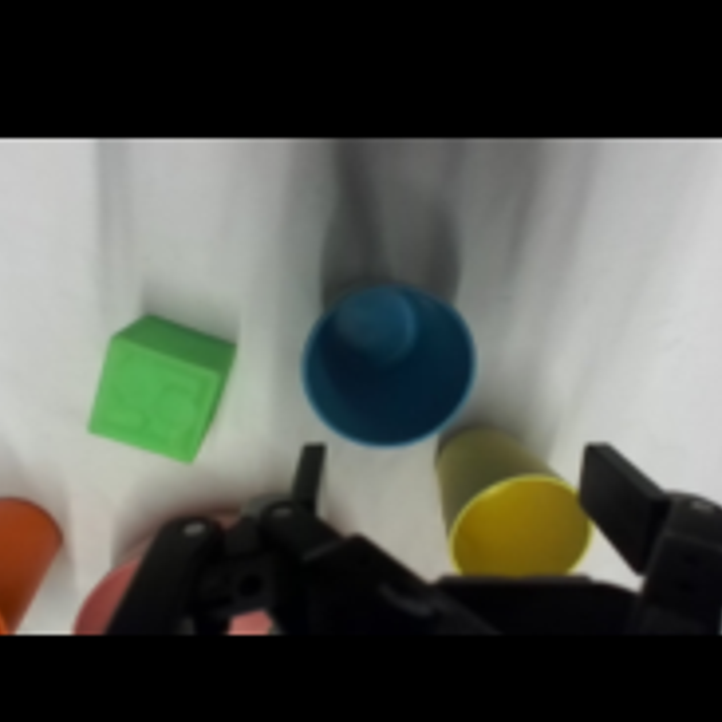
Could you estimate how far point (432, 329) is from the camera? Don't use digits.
twenty-seven centimetres

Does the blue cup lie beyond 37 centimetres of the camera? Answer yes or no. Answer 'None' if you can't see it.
no

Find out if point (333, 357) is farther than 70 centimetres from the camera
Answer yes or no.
no

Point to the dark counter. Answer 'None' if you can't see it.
None

